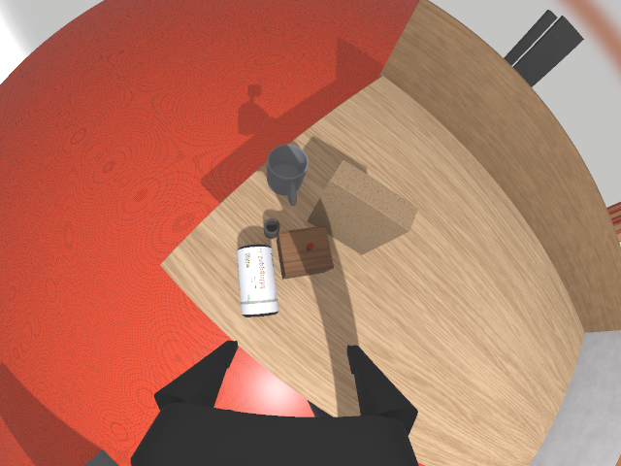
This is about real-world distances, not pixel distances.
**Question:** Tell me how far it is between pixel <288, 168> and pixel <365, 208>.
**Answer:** 0.24 metres.

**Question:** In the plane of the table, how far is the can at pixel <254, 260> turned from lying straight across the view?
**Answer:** 83 deg.

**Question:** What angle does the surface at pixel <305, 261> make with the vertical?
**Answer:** 90 deg.

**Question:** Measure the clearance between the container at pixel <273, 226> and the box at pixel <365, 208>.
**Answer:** 0.06 metres.

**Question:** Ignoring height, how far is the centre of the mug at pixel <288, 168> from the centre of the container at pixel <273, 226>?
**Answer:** 0.12 metres.

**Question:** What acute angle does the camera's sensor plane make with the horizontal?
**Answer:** 18 deg.

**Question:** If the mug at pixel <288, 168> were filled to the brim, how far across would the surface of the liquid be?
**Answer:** 0.07 metres.

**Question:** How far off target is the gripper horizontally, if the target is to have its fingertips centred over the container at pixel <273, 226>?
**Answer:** 0.16 metres.

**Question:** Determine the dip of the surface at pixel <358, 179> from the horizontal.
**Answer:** 0 deg.

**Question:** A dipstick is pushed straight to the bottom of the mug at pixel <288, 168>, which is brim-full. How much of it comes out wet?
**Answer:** 0.07 metres.

